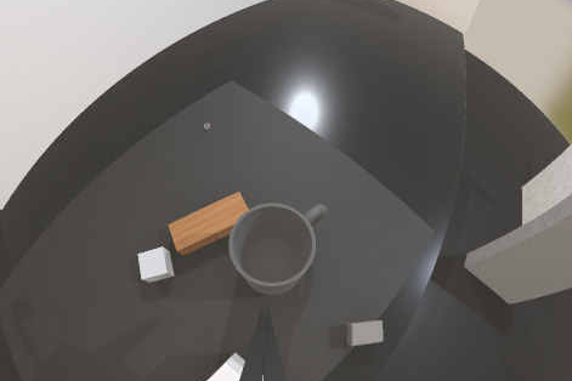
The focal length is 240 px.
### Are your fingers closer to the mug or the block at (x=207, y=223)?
the mug

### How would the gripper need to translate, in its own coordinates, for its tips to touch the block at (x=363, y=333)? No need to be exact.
right 106 millimetres / down 74 millimetres / forward 42 millimetres

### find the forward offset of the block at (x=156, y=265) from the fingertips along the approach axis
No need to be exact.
94 millimetres

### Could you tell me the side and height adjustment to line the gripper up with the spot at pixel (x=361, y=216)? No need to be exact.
right 124 millimetres / up 21 millimetres

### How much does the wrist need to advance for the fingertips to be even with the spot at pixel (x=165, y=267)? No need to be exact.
92 millimetres

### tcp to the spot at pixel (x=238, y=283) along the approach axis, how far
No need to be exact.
100 millimetres

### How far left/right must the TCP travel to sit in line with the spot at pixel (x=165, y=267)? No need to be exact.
left 115 millimetres

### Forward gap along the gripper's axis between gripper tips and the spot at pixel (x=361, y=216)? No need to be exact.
153 millimetres

